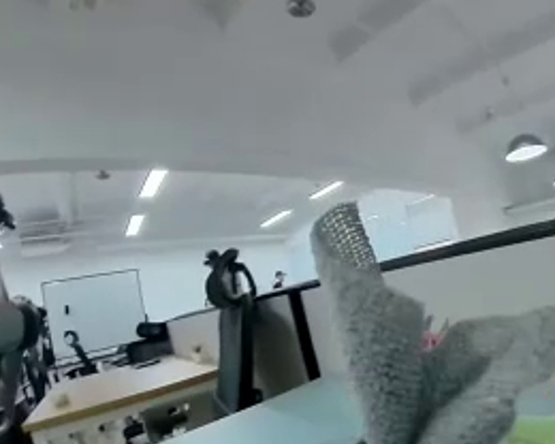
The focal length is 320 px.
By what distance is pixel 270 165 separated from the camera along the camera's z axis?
328.7 cm

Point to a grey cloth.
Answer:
(421, 370)

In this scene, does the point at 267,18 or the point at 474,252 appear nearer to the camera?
the point at 474,252

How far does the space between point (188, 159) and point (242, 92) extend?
2.843ft

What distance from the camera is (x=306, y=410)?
0.579 metres

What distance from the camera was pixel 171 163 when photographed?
2.794m

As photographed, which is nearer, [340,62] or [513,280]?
[513,280]

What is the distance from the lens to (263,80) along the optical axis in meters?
3.317

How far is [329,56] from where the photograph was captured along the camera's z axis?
3.603 m

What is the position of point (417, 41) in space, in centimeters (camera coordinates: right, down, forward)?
(144.0, -217.1, 333.0)

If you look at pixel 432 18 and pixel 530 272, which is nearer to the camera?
pixel 530 272

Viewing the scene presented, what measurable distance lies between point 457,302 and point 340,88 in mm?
3738

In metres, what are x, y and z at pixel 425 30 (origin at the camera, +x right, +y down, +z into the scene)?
(1.469, -2.231, 3.164)

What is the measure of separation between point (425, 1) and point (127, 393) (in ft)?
12.140

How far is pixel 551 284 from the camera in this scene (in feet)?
1.104

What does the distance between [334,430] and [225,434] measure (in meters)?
0.232

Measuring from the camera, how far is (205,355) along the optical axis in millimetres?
1555

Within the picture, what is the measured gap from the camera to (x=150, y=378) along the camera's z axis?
142.6 cm
